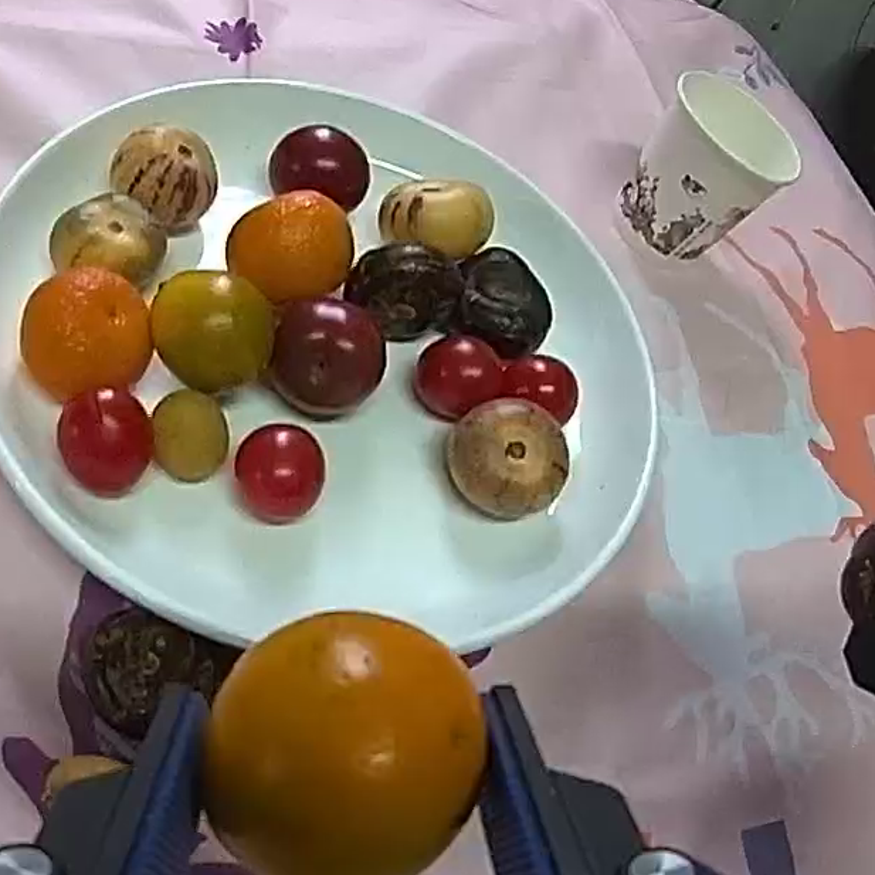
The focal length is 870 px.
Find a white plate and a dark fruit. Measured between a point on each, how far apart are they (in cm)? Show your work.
White plate: at (394, 541), depth: about 29.7 cm
Dark fruit: at (324, 362), depth: about 28.7 cm
Offset in the image plane: about 6.4 cm
Depth offset = 29.7 - 28.7 = 1.0 cm
Straight-line distance = sqrt(offset in the image plane^2 + depth offset^2) = sqrt(6.4^2 + 1.0^2) = 6.5 cm
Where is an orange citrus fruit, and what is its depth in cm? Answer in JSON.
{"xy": [292, 247], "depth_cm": 29.9}
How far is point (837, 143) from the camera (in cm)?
129.1
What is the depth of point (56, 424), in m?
0.279
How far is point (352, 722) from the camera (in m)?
0.099
